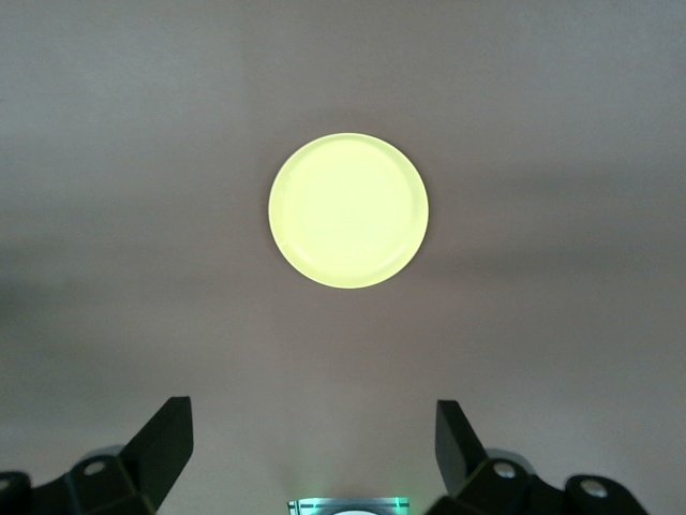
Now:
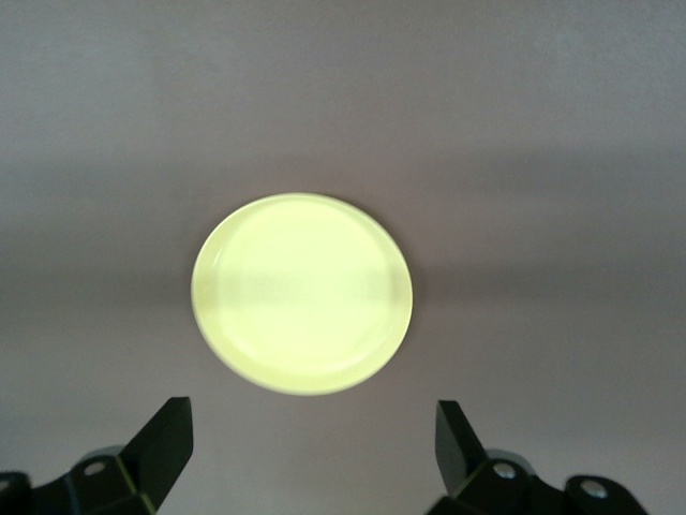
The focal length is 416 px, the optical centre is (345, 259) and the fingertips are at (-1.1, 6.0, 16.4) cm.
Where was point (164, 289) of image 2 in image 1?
[245, 212]
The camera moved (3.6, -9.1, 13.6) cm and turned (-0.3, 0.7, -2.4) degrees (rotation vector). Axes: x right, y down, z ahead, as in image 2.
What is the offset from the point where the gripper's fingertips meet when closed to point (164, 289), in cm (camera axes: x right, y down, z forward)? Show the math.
Match in image 1: (245, 212)
Lens distortion: small
Corrected for the turn = (245, 212) rotated by (0.3, -0.7, 2.4) degrees = (242, 205)
Parallax in y = 205 - 289 = -84 px
Pixels from centre = 205 - 259 = -54 px
Depth = (focal length * move down - pixels from centre * move ahead) / parallax = (416 * (-9.1) - (-54) * 13.6) / (-84) = (-3785.6 - (-734.4)) / (-84) = -3051.2 / (-84) = 36.3 cm
Right of the camera: about -16.0 cm
Down from the camera: about 2.6 cm
Offset = (right, down, depth) - fingertips = (-16.0, 2.6, 36.3) - (-1.1, 6.0, 16.4) = (-14.9, -3.4, 19.9) cm
Would closing now pinch that exact spot? no
